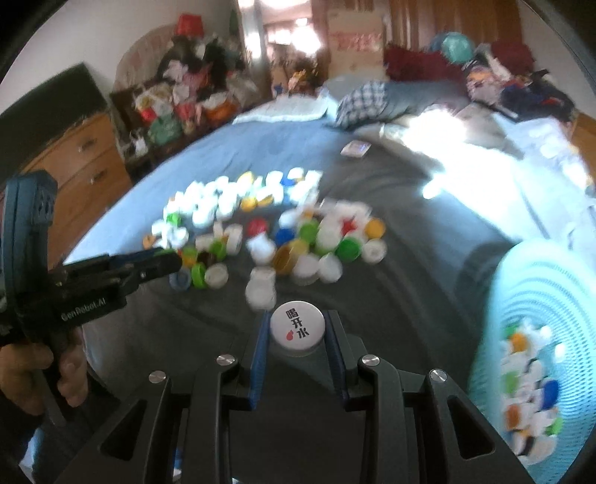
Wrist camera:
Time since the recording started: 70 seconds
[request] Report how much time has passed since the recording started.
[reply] 70 seconds
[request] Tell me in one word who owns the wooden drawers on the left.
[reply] Unknown
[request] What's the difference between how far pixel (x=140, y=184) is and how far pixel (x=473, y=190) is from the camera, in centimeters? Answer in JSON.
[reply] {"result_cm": 16.6}
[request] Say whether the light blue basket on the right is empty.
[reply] No, it isn't.
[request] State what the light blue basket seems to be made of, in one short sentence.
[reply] It seems to be made of plastic.
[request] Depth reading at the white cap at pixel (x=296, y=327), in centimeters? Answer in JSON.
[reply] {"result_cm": 11.1}
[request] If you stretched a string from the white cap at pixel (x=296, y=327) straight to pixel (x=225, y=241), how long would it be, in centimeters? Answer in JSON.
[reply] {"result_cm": 23.0}
